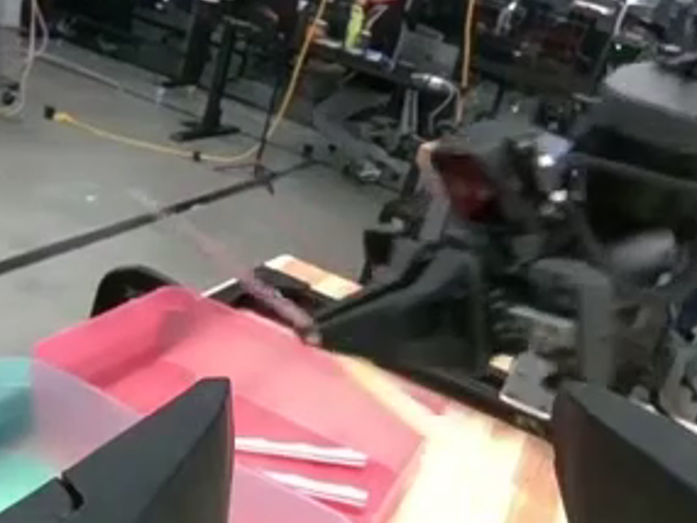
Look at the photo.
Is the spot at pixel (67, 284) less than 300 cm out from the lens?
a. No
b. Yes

b

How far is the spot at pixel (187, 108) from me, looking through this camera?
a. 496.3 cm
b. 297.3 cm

a

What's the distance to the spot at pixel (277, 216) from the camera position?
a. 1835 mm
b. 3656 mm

b

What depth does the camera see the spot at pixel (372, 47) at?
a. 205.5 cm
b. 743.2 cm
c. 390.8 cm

c

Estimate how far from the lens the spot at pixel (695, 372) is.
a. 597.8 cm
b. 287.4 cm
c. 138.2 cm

b

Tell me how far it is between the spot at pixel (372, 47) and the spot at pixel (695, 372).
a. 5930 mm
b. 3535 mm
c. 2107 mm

c

